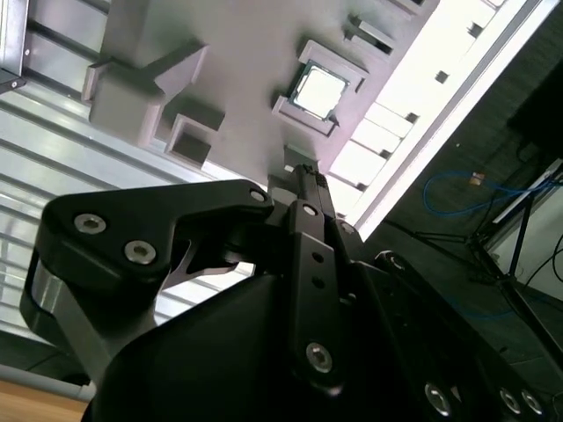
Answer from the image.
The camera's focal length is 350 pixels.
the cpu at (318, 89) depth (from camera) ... 279 mm
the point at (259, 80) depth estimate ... 289 mm
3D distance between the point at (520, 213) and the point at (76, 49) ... 1358 mm
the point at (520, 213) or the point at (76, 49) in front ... the point at (76, 49)
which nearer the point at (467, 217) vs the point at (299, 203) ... the point at (299, 203)
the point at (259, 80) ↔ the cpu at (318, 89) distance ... 50 mm
